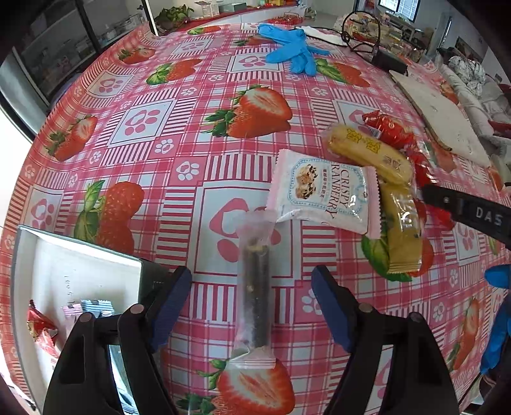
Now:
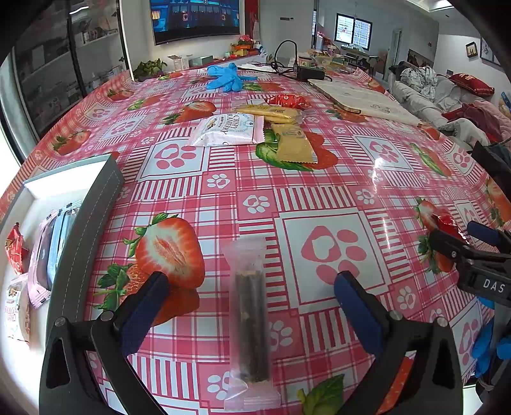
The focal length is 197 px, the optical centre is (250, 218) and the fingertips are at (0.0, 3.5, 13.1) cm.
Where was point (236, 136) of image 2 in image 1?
[347, 224]
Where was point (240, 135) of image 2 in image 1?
[352, 221]
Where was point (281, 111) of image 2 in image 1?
[397, 165]
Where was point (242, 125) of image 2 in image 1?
[354, 198]
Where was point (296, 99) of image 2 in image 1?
[405, 133]
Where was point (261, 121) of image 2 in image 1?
[375, 187]
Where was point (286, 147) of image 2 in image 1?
[404, 255]
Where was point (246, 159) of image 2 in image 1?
[350, 257]
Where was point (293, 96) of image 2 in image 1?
[401, 125]
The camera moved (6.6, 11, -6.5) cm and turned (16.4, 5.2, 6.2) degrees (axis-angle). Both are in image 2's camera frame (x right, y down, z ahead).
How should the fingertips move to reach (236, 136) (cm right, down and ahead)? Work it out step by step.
Same point in image 1: (347, 224)
Lens distortion: small
With the camera's turn undone = (347, 224) rotated by (-16.4, -5.2, -6.2) degrees = (332, 271)
Shift in y = 271 - 136 = 135 px
Pixels from centre = 271 - 218 = 53 px
Depth = (focal length * move down - pixels from centre * move ahead) / shift = (197 * 11 - 53 * (-6.5)) / 135 = (2167 - (-344.5)) / 135 = 2511.5 / 135 = 18.6 cm
Right of the camera ~ -1.4 cm
Down from the camera ~ -8.2 cm
Offset = (right, down, depth) - fingertips = (-1.4, -8.2, 18.6) - (0.0, 3.5, 13.1) = (-1.4, -11.7, 5.5) cm
Would the fingertips close on that exact spot? no
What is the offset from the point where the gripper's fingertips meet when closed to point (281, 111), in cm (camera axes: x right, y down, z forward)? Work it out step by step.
Same point in image 1: (397, 165)
Lens distortion: noticeable, but triangulation still works here
With the camera's turn undone = (397, 165) rotated by (-16.4, -5.2, -6.2) degrees = (363, 211)
Shift in y = 211 - 111 = 100 px
Pixels from centre = 211 - 218 = -7 px
Depth = (focal length * move down - pixels from centre * move ahead) / shift = (197 * 11 - (-7) * (-6.5)) / 100 = (2167 - 45.5) / 100 = 2121.5 / 100 = 21.2 cm
Right of the camera ~ 3.8 cm
Down from the camera ~ -13.0 cm
Offset = (right, down, depth) - fingertips = (3.8, -13.0, 21.2) - (0.0, 3.5, 13.1) = (3.8, -16.5, 8.1) cm
Would the fingertips close on that exact spot? no
